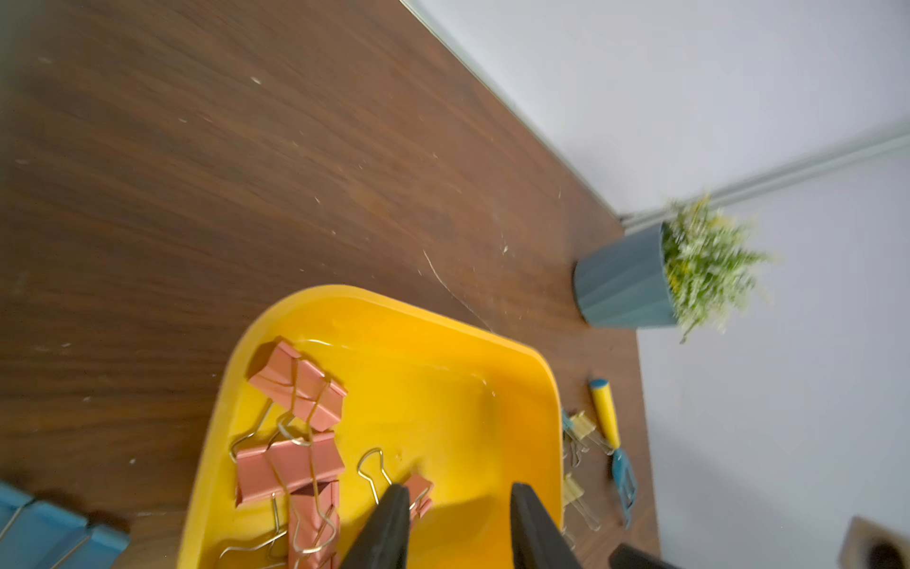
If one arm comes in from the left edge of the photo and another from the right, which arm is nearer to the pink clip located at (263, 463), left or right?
Left
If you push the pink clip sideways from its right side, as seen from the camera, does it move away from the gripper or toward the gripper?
Away from the gripper
